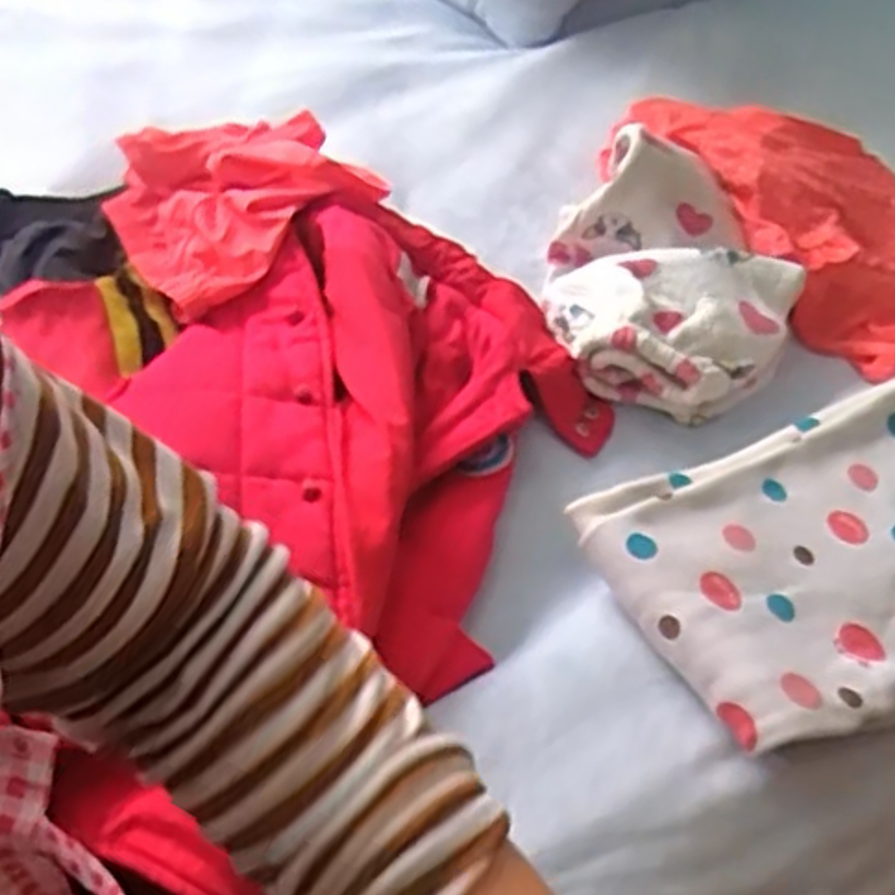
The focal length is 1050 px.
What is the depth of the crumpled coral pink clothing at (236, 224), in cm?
81.6
